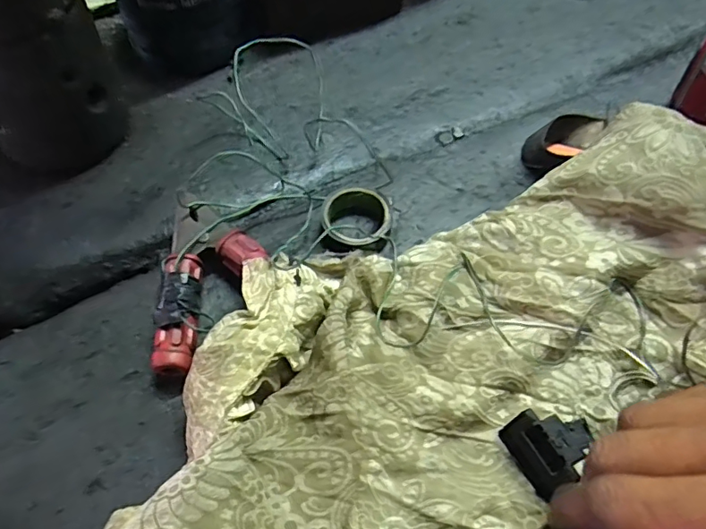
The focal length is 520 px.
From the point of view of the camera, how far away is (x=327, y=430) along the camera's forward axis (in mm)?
241

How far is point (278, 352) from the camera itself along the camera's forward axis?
0.25 meters

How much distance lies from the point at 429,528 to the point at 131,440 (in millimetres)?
157

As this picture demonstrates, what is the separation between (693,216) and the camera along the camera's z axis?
10.66 inches

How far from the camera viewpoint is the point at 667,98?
400mm

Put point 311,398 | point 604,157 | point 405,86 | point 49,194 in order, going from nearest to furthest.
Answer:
point 311,398 → point 604,157 → point 49,194 → point 405,86

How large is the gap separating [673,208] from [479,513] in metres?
0.18

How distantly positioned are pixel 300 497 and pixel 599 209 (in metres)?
0.22

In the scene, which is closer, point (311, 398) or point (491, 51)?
point (311, 398)

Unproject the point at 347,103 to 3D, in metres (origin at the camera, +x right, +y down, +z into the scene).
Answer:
(-0.005, -0.117, 0.392)

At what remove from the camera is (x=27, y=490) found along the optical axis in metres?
0.25

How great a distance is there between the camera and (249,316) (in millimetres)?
257

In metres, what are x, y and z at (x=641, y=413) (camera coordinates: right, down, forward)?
(0.117, 0.061, 0.217)

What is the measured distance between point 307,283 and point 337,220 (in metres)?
0.07

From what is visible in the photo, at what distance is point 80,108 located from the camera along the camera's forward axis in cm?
32.3

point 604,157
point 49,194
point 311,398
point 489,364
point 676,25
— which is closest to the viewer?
point 311,398

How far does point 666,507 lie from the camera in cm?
17.4

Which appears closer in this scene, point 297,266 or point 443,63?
point 297,266

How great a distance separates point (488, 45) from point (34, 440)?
418 mm

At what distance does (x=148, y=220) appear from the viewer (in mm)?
333

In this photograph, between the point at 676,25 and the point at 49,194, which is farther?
the point at 676,25

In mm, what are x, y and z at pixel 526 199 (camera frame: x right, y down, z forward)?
(101, -38, 318)

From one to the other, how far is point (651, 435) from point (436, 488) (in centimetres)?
9.8
